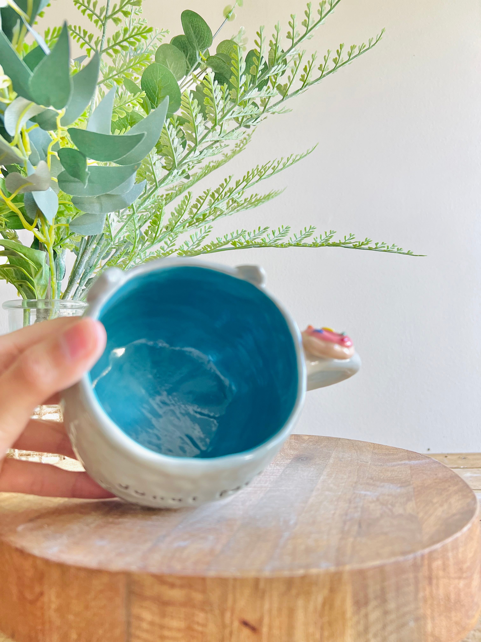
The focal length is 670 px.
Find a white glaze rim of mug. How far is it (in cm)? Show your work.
Location: (174, 460)
Opposite edges: (95, 296), (270, 449)
Span in the image = √((270 - 95)² + (449 - 296)²) = 232 px
Physical span ≈ 9.4 cm
Distance from the camera = focal length × physical span / span in the image = 670 × 9.4 / 232 = 27.1 cm
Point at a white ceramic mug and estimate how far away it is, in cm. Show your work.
Location: (190, 382)
Opposite edges: (95, 479), (272, 297)
Span in the image = √((272 - 95)² + (479 - 297)²) = 254 px
Physical span ≈ 12.3 cm
Distance from the camera = focal length × physical span / span in the image = 670 × 12.3 / 254 = 32.4 cm
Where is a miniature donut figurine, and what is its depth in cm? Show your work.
Location: (327, 343)
Opposite edges: (302, 336), (353, 350)
Span in the image = √((353 - 302)² + (350 - 336)²) = 53 px
Physical span ≈ 2.4 cm
Distance from the camera = focal length × physical span / span in the image = 670 × 2.4 / 53 = 30.3 cm
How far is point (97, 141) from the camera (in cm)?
30.7
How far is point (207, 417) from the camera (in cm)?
34.2
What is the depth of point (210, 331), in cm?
34.5
